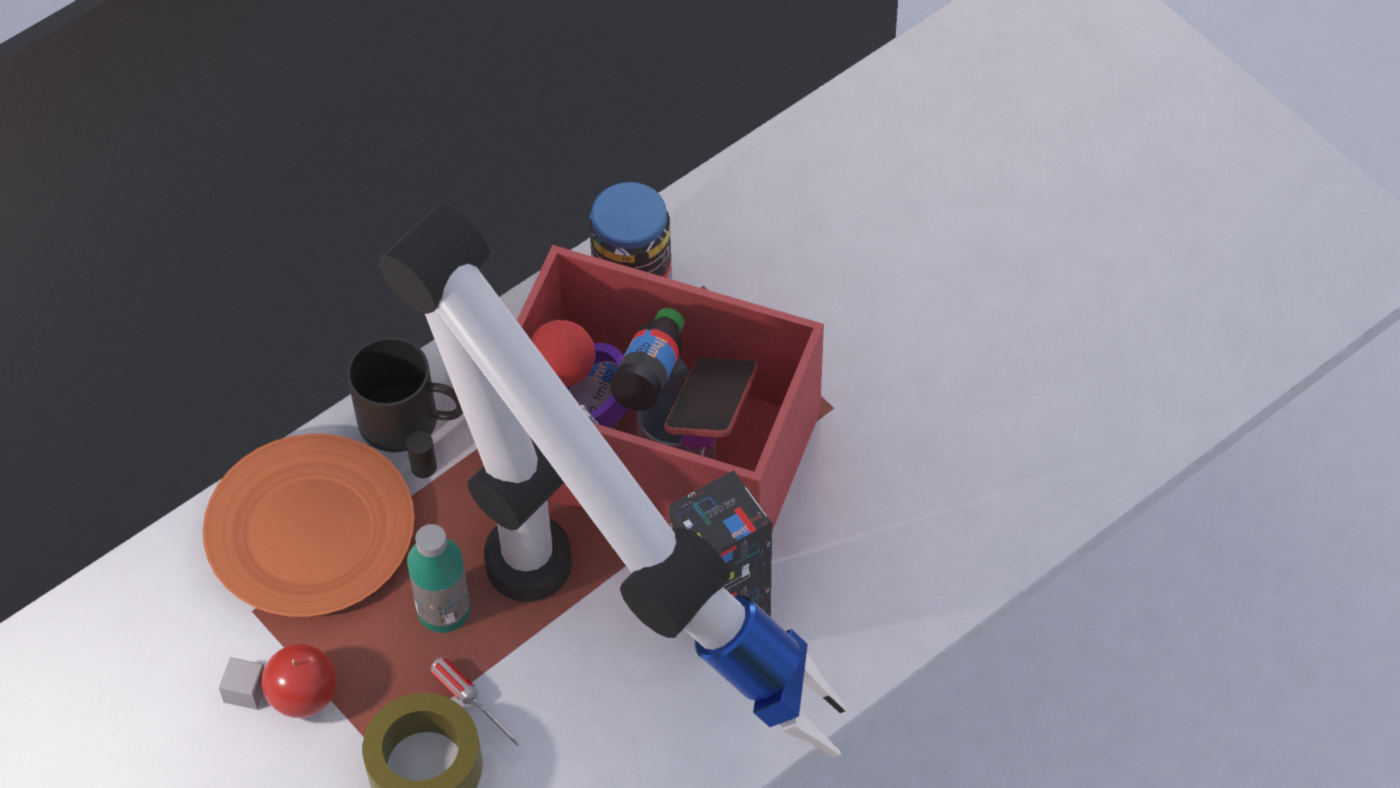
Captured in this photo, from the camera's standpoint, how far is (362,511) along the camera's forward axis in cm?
301.7

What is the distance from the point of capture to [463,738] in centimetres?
282.4

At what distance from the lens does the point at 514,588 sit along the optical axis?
2936mm

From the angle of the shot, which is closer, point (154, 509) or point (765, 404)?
point (765, 404)

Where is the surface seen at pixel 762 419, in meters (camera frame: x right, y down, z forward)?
(0.067, 0.027, 3.074)

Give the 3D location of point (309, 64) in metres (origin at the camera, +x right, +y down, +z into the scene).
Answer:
(-0.433, -0.365, 3.169)

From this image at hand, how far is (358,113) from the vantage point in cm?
329.2

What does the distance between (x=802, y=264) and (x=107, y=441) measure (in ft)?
2.866

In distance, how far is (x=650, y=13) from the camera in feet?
11.656

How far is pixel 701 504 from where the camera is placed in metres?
2.774

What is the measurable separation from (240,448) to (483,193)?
446 mm

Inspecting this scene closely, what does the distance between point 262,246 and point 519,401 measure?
0.866 meters

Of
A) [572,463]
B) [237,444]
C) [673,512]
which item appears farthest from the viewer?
[237,444]

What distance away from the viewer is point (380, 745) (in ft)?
9.255

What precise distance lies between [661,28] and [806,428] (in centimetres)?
77.2

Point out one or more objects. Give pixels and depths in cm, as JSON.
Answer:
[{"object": "cube", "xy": [242, 683], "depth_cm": 287.4}, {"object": "plate", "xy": [308, 525], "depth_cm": 300.9}]

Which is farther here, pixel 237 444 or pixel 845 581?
pixel 237 444

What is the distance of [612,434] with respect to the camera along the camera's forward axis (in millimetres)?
2869
